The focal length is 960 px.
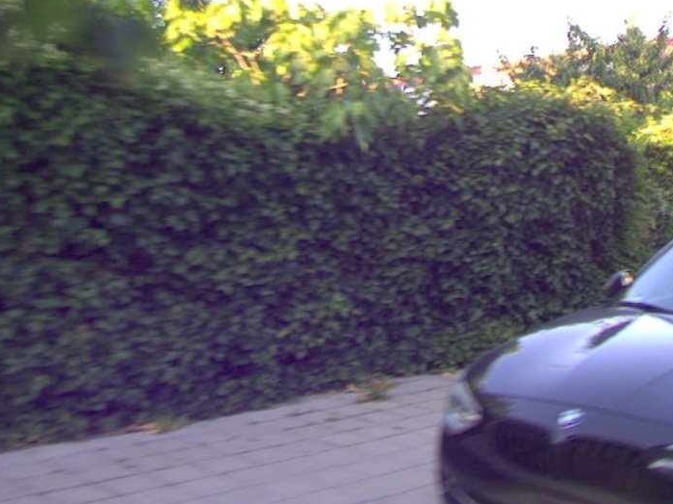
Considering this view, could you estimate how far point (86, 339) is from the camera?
20.2 feet

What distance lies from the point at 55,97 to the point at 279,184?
199cm

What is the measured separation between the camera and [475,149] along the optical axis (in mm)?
8510

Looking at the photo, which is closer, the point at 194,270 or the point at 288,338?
the point at 194,270

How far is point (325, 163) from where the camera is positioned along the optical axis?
24.1 ft

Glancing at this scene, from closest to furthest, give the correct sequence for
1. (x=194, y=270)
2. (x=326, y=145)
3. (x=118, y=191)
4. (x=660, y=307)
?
1. (x=660, y=307)
2. (x=118, y=191)
3. (x=194, y=270)
4. (x=326, y=145)

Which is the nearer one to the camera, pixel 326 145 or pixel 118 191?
pixel 118 191

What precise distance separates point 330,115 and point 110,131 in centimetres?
180

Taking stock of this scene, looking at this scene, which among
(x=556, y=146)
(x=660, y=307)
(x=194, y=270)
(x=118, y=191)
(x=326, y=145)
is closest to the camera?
(x=660, y=307)

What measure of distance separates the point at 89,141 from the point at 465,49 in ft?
12.8

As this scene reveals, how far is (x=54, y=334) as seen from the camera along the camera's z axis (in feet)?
19.4

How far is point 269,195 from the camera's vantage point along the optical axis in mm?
7125

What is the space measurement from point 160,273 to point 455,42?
3376 millimetres

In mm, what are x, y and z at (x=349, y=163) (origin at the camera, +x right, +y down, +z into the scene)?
(104, -677, 7560)

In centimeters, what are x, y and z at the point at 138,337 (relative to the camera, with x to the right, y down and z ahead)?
(-130, 53, 628)

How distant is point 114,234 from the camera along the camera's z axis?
6.23 m

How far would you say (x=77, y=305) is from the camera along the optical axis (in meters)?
5.97

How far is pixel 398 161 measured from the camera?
26.5 ft

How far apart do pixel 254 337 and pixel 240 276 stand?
18.2 inches

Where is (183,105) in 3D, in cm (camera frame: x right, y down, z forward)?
(-103, -94, 632)

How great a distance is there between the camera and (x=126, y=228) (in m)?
6.26

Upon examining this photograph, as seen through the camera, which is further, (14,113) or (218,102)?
(218,102)

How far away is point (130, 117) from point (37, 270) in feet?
3.59
